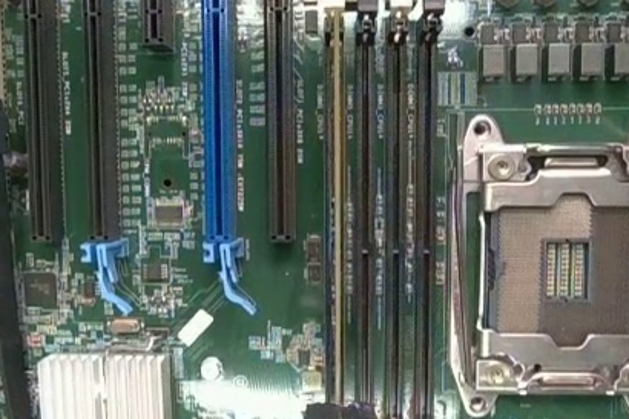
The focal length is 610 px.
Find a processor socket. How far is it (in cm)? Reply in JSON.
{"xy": [569, 227], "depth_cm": 20.0}
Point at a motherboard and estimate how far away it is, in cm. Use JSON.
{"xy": [352, 108], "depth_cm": 20.2}
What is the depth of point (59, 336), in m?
0.216
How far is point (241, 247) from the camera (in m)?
0.207
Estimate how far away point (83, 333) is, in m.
0.216
